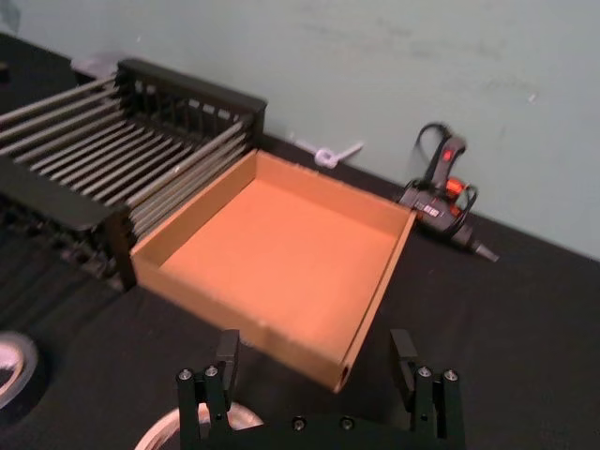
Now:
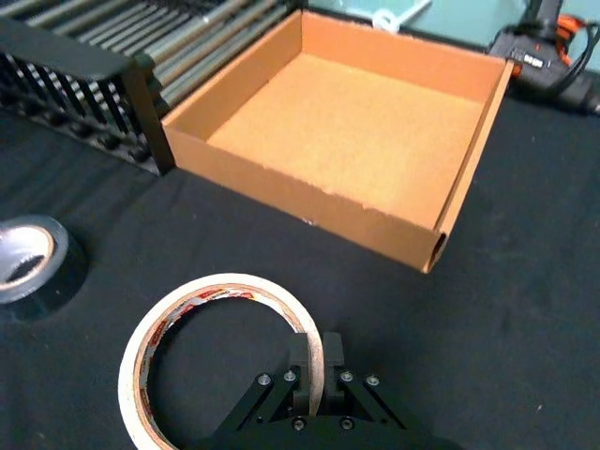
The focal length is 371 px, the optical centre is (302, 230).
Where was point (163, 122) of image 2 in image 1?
[131, 252]
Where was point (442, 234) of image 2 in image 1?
[346, 367]
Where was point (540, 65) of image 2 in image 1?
[436, 214]
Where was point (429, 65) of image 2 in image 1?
[355, 205]
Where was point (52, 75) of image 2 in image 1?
hidden
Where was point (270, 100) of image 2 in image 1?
[224, 224]
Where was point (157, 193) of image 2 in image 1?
[118, 308]
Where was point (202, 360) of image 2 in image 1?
out of view
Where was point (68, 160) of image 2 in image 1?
[40, 271]
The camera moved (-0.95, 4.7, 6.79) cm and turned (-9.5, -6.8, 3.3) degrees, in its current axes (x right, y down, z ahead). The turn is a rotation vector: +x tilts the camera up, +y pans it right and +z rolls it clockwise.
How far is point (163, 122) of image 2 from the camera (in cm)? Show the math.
Same point in image 1: (131, 252)
Lens distortion: small
Corrected for the turn = (131, 252) rotated by (9.5, 6.8, -3.3) degrees = (181, 199)
Shift in y = 199 - 122 = 77 px
Pixels from centre = 199 - 230 = -31 px
Depth = (focal length · move down - pixels from centre · move ahead) / shift = (371 · 4.7 - (-31) · 6.79) / 77 = (1743.7 - (-210.49)) / 77 = 1954.19 / 77 = 25.4 cm
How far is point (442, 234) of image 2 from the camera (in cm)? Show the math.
Same point in image 1: (346, 367)
Lens distortion: small
Corrected for the turn = (346, 367) rotated by (9.5, 6.8, -3.3) degrees = (394, 299)
Shift in y = 299 - 234 = 65 px
Pixels from centre = 299 - 230 = 69 px
Depth = (focal length · move down - pixels from centre · move ahead) / shift = (371 · 4.7 - 69 · 6.79) / 65 = (1743.7 - 468.51) / 65 = 1275.19 / 65 = 19.6 cm
